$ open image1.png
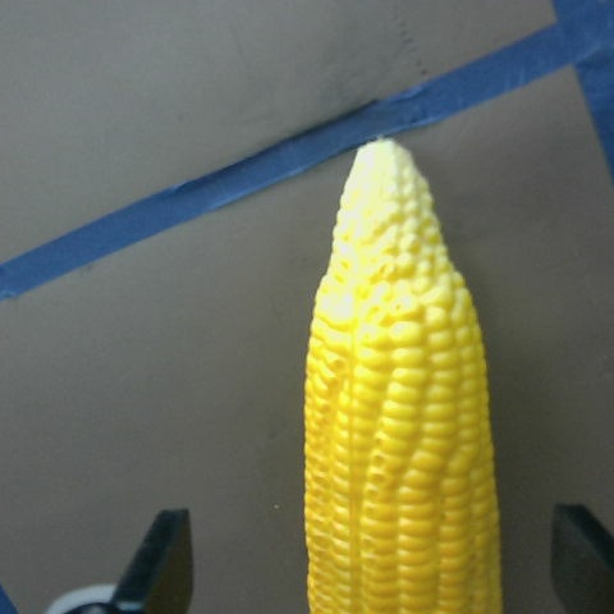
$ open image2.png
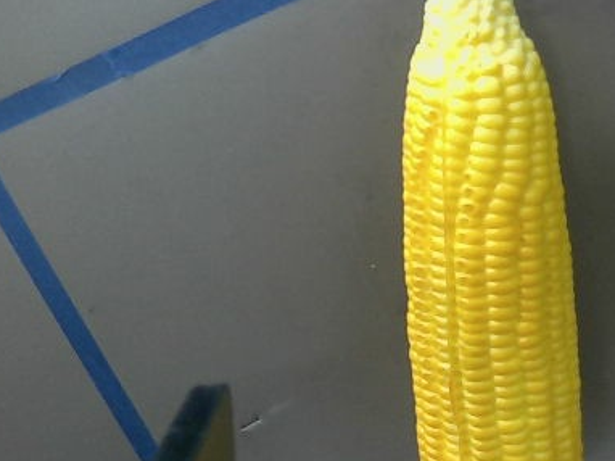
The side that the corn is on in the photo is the right.
